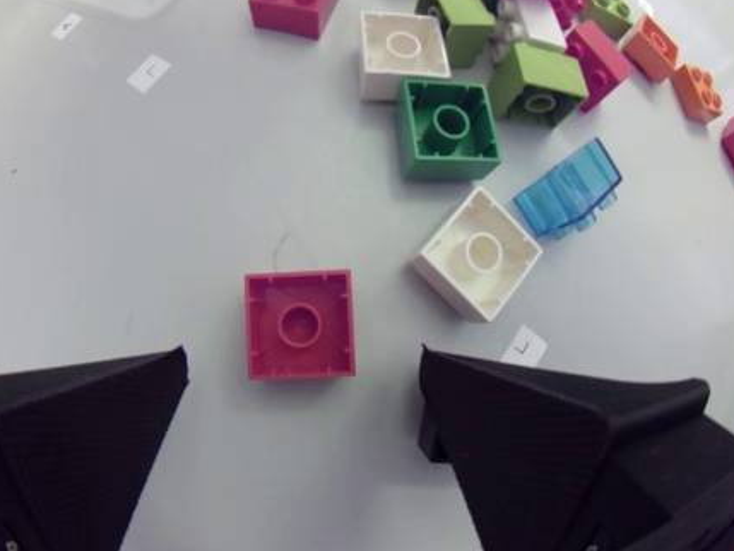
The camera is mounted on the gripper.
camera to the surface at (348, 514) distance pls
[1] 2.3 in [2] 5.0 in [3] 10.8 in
[2]
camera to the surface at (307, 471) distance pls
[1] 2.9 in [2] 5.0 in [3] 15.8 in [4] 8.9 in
[2]
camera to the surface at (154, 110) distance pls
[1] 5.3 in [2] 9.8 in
[1]
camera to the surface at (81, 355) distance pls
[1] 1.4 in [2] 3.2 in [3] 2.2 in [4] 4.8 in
[4]
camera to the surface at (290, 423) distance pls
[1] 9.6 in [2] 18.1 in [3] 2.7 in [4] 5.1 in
[4]
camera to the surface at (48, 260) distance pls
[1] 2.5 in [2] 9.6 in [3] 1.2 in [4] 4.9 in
[4]
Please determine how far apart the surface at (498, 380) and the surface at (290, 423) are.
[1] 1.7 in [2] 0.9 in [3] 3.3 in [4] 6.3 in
[3]
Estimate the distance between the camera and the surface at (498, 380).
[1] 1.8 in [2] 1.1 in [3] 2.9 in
[3]
